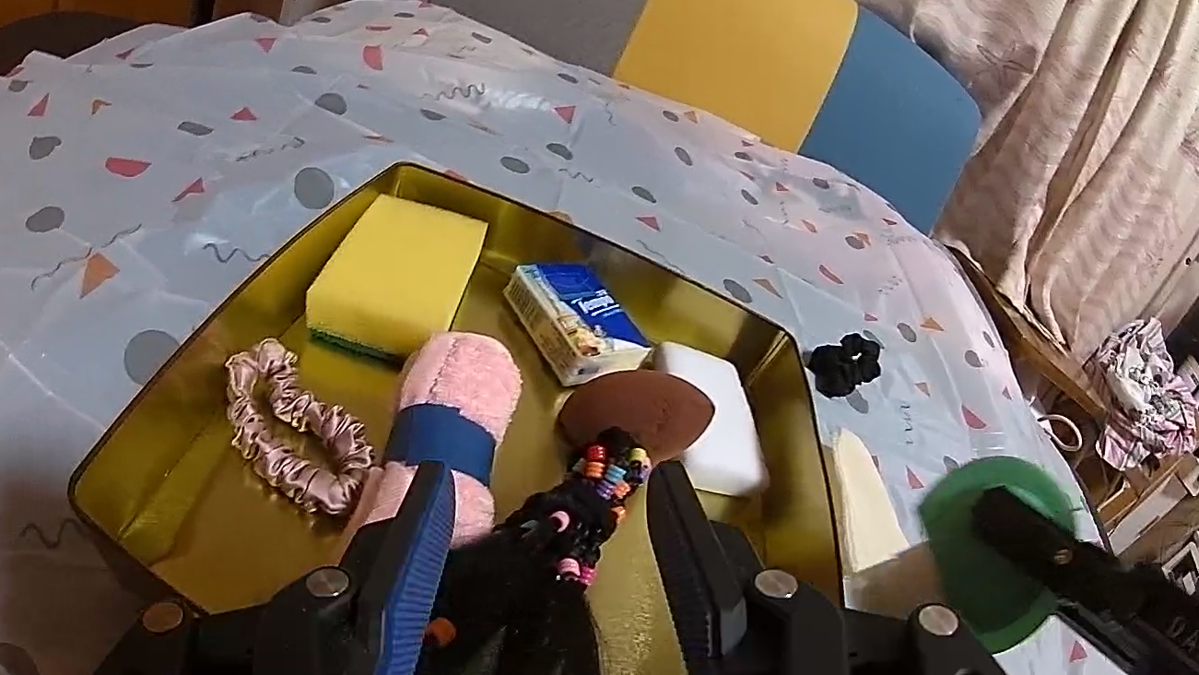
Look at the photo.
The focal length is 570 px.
(1) From the viewpoint of someone facing the lens, which side is the white sponge at (x=723, y=463) on when compared to the yellow sponge at (x=390, y=289), left or right?
Solution: left
(2) Suppose this picture is shown in an ordinary, unmirrored preview. Does the white sponge at (x=723, y=463) appear on the left or right side of the yellow sponge at (x=390, y=289)?
Solution: right
